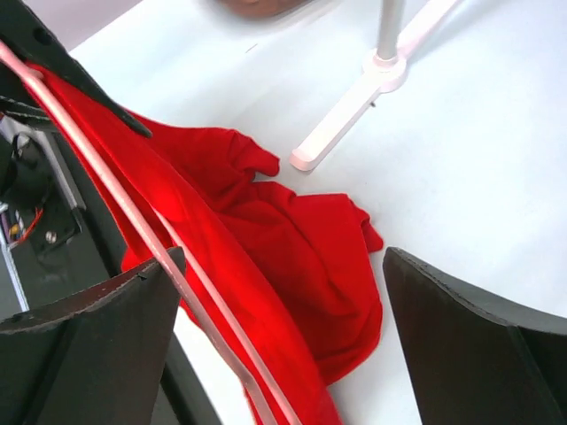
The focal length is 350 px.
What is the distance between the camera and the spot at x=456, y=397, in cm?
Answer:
Approximately 8.7 cm
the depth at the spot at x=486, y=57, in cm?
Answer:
Approximately 46.5 cm
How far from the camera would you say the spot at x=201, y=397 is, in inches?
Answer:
Approximately 15.7 in
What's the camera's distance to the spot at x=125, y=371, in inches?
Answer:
Approximately 3.7 in
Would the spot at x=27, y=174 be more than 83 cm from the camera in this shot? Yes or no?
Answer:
No
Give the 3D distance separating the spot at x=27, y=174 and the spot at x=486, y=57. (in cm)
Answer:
Approximately 65.8 cm
